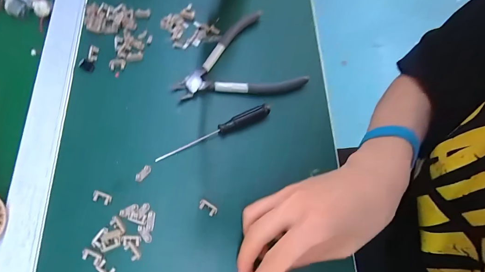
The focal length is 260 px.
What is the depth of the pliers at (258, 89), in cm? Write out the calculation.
Opposite edges: (173, 88), (309, 78)
True size parallel to the image plane ≈ 16.0 cm
Size in pixels = √((309 - 173)² + (88 - 78)²) = 136 px
Depth = focal length · true size / size in pixels = 260 · 16.0 / 136 = 30.6 cm
